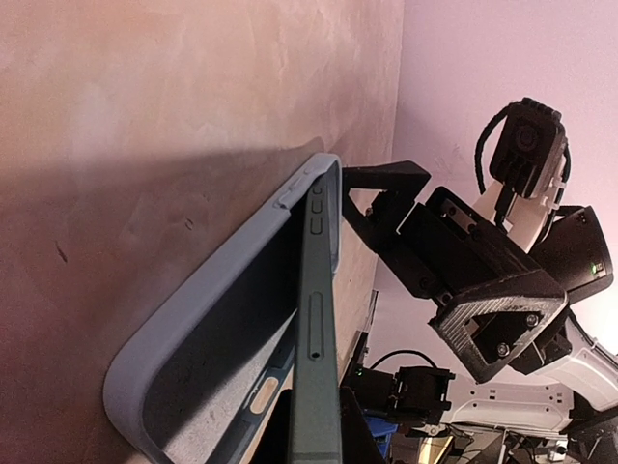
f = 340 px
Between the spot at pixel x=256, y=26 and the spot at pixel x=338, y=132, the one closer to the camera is the spot at pixel x=256, y=26.
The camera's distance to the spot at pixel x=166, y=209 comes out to 2.9 in.
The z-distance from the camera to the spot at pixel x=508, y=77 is 17.4 in.
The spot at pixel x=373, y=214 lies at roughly 8.9 in from the camera.
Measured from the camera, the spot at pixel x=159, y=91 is 2.5 in away.
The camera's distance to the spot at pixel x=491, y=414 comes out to 15.1 in.
